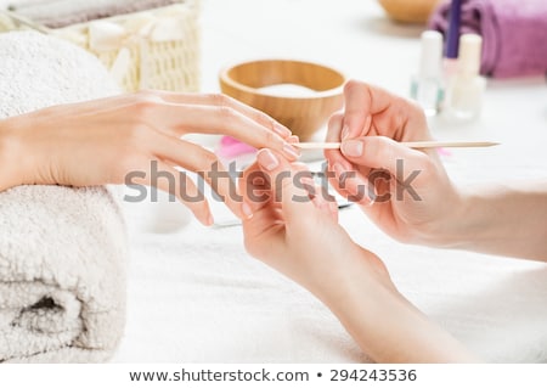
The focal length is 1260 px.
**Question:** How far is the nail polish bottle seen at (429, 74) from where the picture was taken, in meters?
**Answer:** roughly 1.143 meters

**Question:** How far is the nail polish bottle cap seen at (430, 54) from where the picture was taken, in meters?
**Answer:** roughly 1.136 meters

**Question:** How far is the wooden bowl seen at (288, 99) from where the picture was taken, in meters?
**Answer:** roughly 0.996 meters

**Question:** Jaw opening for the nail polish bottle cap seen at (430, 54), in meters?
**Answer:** roughly 0.018 meters

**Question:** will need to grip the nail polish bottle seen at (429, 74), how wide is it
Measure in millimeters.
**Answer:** roughly 25 millimeters

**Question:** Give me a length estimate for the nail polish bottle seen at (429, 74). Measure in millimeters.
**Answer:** roughly 76 millimeters

